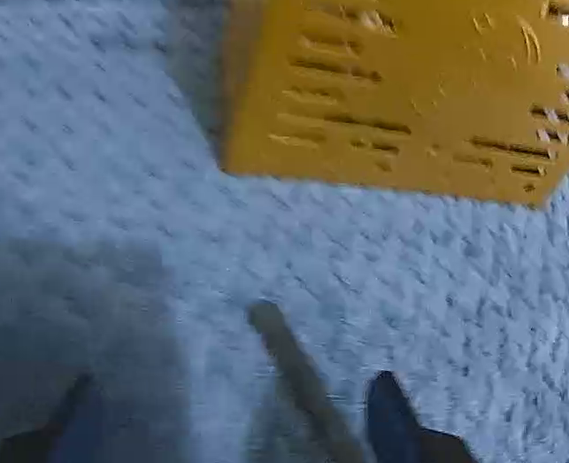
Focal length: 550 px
Depth to the surface at x=365, y=329, please. Report lengths in centimetres. Use a full sentence.
Answer:
The surface at x=365, y=329 lies at roughly 18.0 centimeters from the camera.
Tell me if the surface at x=186, y=337 is beyond 30 centimeters from the camera. Yes or no?
Answer:
No.
Which of these is closer to the viewer: the surface at x=464, y=280 or the surface at x=113, y=302? Use a full sentence.
Answer:
When the surface at x=464, y=280 and the surface at x=113, y=302 are compared by distance to the camera, the closer is the surface at x=113, y=302.
Tell me how far into the scene the surface at x=534, y=134 sits, measured from the camera. Report lengths in centimetres. Use a full sentence.
Answer:
From the viewpoint of this photo, the surface at x=534, y=134 is 20.0 centimeters away.
